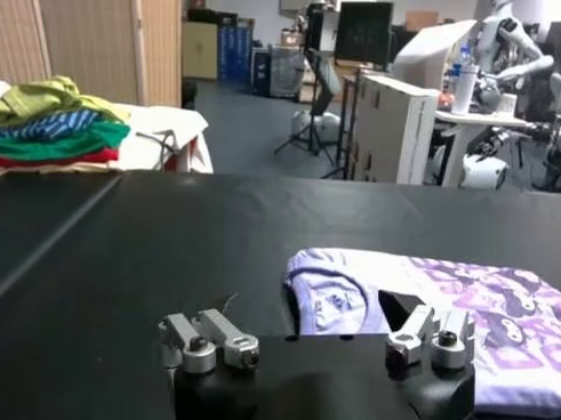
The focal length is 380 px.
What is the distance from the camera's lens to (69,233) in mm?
503

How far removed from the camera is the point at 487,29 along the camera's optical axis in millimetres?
2610

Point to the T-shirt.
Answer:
(479, 314)

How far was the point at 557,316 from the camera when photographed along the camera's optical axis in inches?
14.07

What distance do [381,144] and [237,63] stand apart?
648.2 cm

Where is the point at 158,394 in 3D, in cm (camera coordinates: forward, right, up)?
(29.0, -9.4, -14.1)

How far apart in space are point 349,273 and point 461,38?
2.37 m

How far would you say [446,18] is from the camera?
6098 millimetres

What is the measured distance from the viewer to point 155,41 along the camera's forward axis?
217.0 cm

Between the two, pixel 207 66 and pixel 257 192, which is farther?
pixel 207 66

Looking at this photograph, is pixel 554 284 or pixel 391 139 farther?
pixel 391 139

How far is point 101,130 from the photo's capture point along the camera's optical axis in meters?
0.81

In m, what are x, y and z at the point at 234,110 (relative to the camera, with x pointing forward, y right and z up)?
(5.128, -0.617, 1.356)

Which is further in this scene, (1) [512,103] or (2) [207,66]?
(2) [207,66]

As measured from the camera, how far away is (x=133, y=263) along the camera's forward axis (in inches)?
17.76

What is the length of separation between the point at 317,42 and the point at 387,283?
10.041 feet

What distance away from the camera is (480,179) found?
2.85m

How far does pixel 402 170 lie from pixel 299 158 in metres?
2.03
